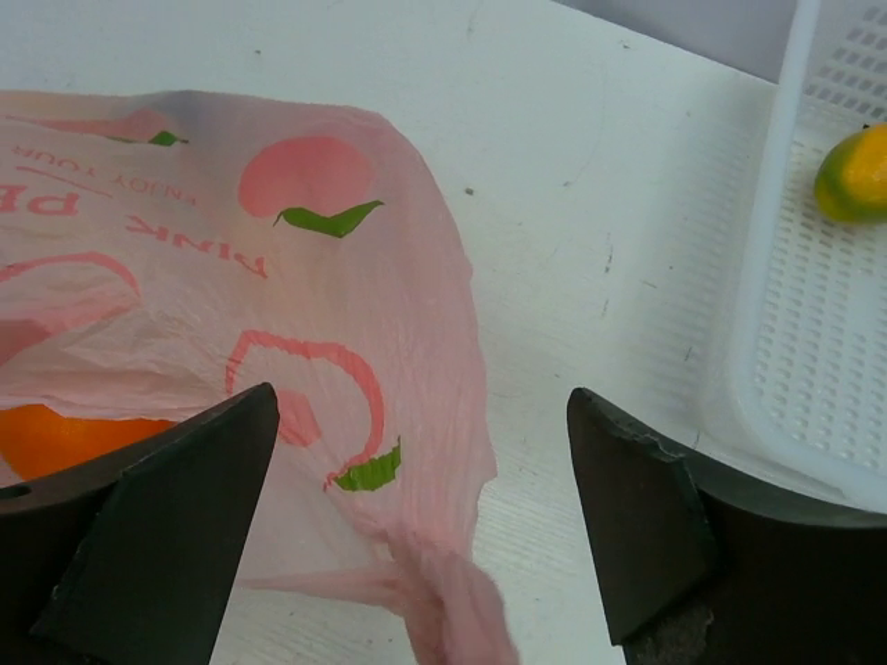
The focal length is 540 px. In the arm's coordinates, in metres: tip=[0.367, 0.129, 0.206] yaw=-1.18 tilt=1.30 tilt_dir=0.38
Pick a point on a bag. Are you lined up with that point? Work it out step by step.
Bag: pixel (204, 245)
Spot straight below the gripper: (418, 436)
Gap right in the image ≈ -0.093 m
Gap up in the image ≈ 0.082 m
Image right, in the arm's axes = (cos(yaw), sin(yaw)) = (cos(-1.18), sin(-1.18)) = (0.381, -0.925)
Image up, in the arm's axes = (-sin(yaw), cos(yaw)) = (0.925, 0.381)
Move = gap right * image right + gap up * image up = -0.093 * (0.381, -0.925) + 0.082 * (0.925, 0.381) = (0.040, 0.117) m
New position = tip + move = (0.367, 0.129) + (0.040, 0.117) = (0.407, 0.246) m
Distance to move = sqrt(0.040^2 + 0.117^2) = 0.124 m
Lined up (within 0.02 m)? 0.124 >= 0.02, so no
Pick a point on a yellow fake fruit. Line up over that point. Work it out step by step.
Yellow fake fruit: pixel (851, 179)
Spot straight below the gripper: (418, 436)
Gap right in the image ≈ 0.283 m
Gap up in the image ≈ 0.199 m
Image right, in the arm's axes = (cos(yaw), sin(yaw)) = (cos(-1.18), sin(-1.18)) = (0.381, -0.925)
Image up, in the arm's axes = (-sin(yaw), cos(yaw)) = (0.925, 0.381)
Move = gap right * image right + gap up * image up = 0.283 * (0.381, -0.925) + 0.199 * (0.925, 0.381) = (0.292, -0.186) m
New position = tip + move = (0.367, 0.129) + (0.292, -0.186) = (0.659, -0.057) m
Distance to move = sqrt(0.292^2 + (-0.186)^2) = 0.346 m
Lined up before the move (within 0.02 m)? 0.346 >= 0.02, so no
